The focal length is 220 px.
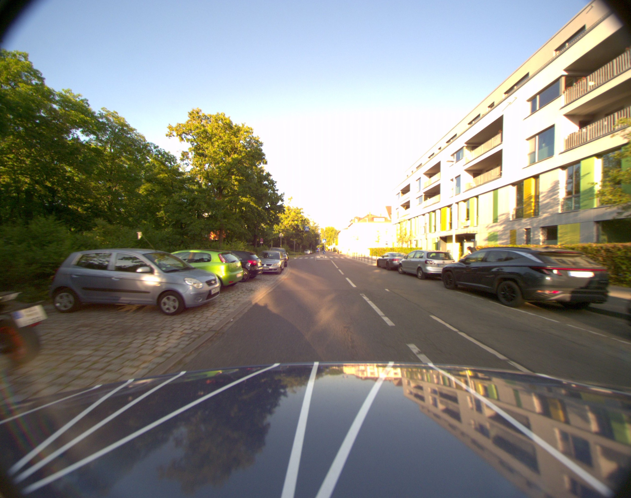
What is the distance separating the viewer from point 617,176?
860 cm

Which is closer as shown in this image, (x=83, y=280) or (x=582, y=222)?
(x=83, y=280)

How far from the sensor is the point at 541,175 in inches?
606

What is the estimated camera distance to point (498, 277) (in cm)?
627

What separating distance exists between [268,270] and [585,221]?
61.2 ft

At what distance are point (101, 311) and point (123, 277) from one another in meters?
1.13

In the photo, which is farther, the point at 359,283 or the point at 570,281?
the point at 359,283

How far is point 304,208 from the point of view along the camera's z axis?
56535 mm

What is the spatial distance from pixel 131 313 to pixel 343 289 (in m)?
6.39

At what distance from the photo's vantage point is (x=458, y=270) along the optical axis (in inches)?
315

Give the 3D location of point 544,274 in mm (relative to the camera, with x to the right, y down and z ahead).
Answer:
(5281, 529, 5143)

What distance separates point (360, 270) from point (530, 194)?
1377 cm

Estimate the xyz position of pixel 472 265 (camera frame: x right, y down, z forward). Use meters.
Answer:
(5.21, 0.46, 7.42)

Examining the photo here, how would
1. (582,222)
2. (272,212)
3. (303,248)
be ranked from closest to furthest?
(582,222) → (272,212) → (303,248)

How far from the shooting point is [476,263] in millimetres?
7328

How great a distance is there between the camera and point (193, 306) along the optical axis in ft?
16.8

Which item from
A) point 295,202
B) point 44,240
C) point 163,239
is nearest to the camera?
point 44,240

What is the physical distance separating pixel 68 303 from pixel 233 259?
440cm

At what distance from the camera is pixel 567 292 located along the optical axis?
16.1ft

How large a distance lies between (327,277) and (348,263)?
975 cm

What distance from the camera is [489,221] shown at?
20163 millimetres

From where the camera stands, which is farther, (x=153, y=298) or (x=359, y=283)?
(x=359, y=283)

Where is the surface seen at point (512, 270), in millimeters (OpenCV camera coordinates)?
(5154, 502, 5837)
